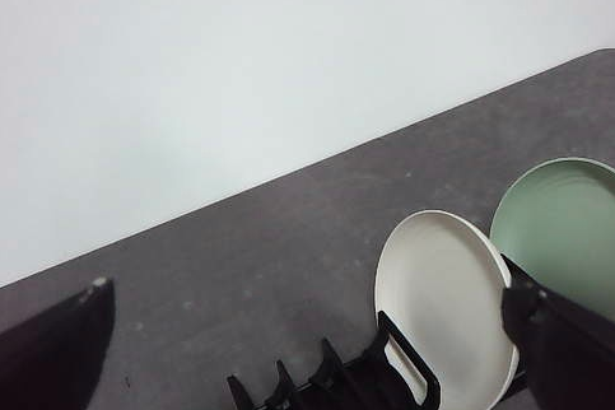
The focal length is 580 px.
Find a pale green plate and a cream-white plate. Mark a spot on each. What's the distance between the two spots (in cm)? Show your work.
Pale green plate: at (573, 222), depth ≈ 62.7 cm
Cream-white plate: at (443, 276), depth ≈ 58.5 cm
Gap in the image plane ≈ 15.8 cm
Depth gap = 62.7 - 58.5 = 4.2 cm
Straight-line distance = √(gap in the image plane² + depth gap²) = √(15.8² + 4.2²) = 16.3 cm
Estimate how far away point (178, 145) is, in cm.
87.1
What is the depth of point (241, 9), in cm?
80.0
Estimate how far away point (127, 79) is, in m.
0.78
